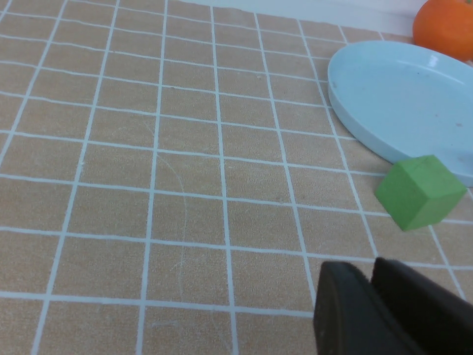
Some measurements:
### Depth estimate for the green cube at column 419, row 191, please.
27.9 cm.

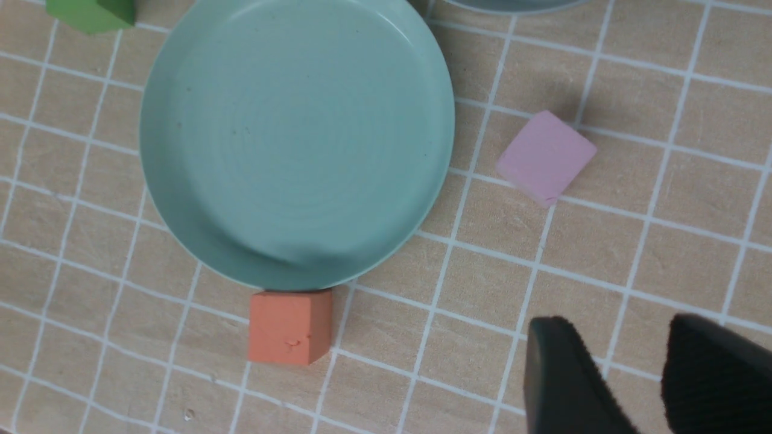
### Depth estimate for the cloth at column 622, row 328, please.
29.1 cm.

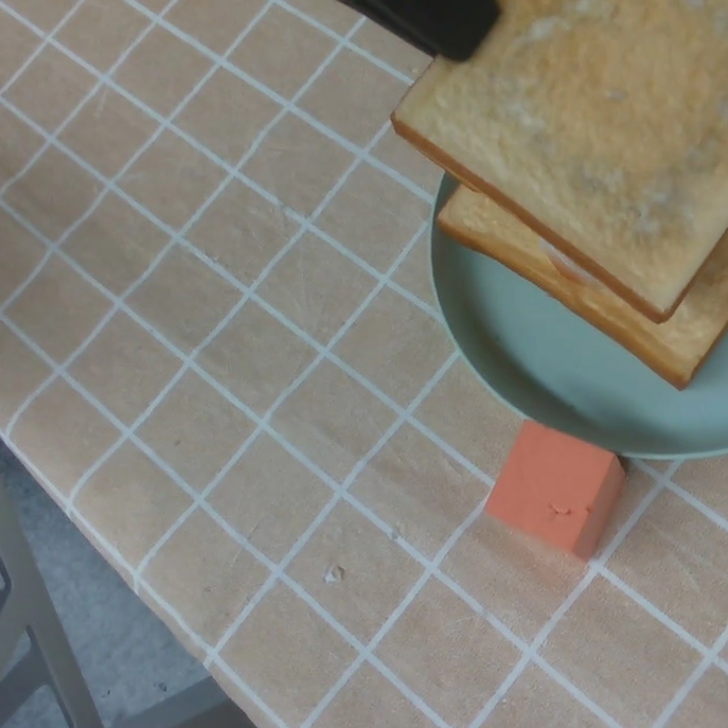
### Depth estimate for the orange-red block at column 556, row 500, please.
32.3 cm.

